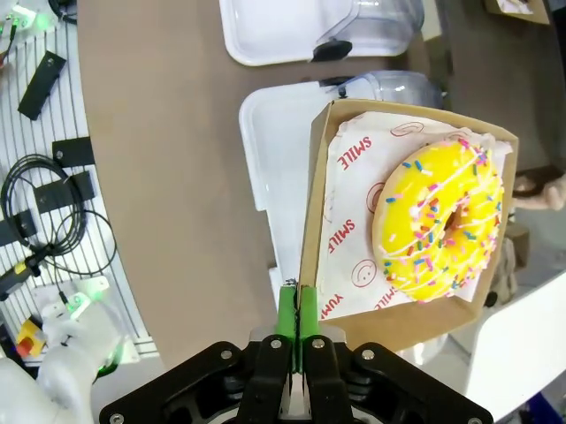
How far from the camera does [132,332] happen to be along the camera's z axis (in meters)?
0.67

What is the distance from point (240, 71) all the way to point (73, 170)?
0.40 meters

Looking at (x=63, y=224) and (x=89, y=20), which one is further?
(x=63, y=224)

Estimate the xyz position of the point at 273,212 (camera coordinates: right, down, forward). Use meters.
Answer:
(-0.015, -0.011, 0.504)

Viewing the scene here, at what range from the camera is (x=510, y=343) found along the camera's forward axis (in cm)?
72.2

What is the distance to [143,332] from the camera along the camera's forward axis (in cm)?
67.7

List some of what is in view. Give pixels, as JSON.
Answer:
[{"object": "yellow sprinkled donut", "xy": [439, 221]}, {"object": "brown paper box", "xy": [355, 255]}]

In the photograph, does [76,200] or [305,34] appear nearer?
[305,34]

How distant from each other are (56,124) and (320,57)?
55.1 cm

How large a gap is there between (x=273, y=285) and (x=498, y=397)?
0.94 metres

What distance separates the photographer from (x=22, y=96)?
50.3 cm

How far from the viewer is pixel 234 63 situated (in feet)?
1.47

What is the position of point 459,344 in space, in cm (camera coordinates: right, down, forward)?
(60.3, 43.1, 92.2)

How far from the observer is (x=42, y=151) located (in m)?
0.54

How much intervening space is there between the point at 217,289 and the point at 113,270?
0.924ft

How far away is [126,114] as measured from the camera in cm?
43.7

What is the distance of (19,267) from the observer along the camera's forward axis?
54.7cm

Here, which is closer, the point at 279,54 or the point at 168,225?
the point at 279,54
